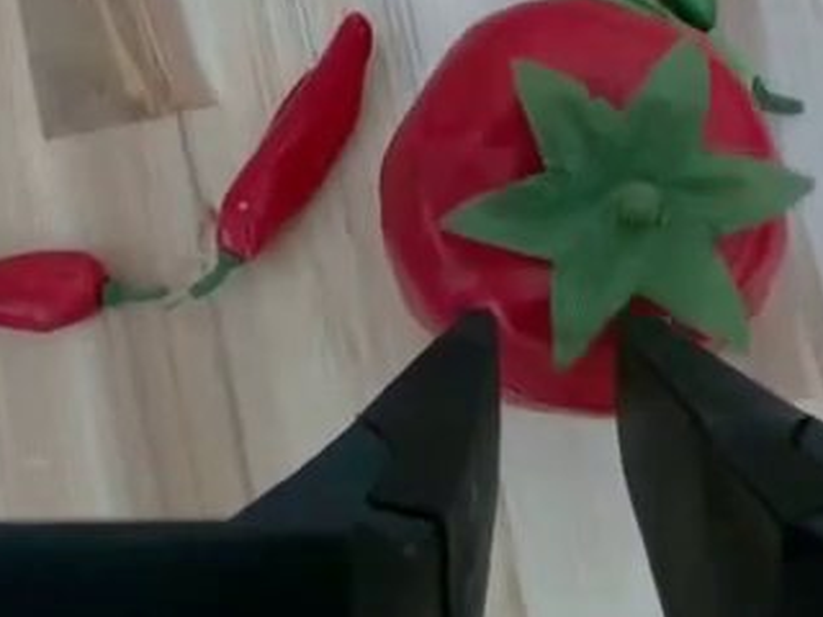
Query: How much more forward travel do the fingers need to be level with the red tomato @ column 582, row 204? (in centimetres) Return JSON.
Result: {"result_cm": 1.1}
